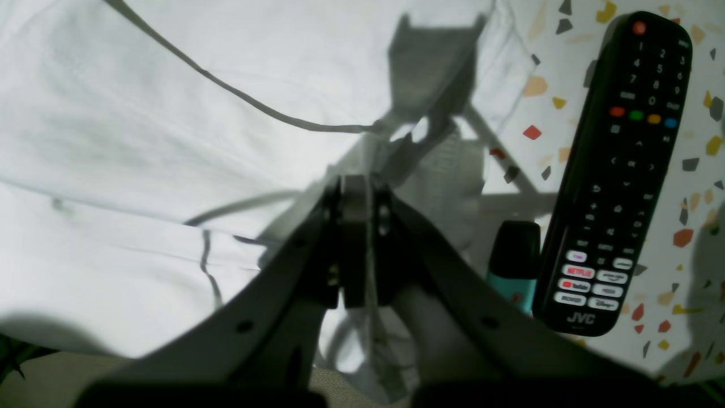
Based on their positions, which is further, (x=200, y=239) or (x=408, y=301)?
(x=200, y=239)

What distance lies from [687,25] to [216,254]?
29.7 cm

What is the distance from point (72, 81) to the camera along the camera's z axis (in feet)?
0.516

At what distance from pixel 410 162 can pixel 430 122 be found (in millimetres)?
24

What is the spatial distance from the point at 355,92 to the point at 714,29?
0.201m

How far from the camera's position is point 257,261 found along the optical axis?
0.192 metres

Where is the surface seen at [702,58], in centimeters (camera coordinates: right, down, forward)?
(18.7, -8.0, 16.7)

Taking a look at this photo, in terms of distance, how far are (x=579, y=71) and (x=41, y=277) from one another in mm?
346

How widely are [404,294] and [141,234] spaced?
0.592 feet

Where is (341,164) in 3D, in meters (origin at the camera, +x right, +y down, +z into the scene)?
(-0.012, -0.023, 0.178)

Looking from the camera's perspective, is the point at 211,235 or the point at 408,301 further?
the point at 211,235

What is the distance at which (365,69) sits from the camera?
170 millimetres

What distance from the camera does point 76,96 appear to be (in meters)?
0.159

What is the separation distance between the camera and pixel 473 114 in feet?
0.562

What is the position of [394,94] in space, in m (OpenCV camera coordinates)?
(0.018, -0.060, 0.171)

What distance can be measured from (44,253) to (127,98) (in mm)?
118

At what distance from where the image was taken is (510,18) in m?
0.162

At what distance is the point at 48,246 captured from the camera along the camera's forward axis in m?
0.191

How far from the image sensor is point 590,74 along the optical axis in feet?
0.560

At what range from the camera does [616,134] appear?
6.33 inches

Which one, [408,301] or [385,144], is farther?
[385,144]
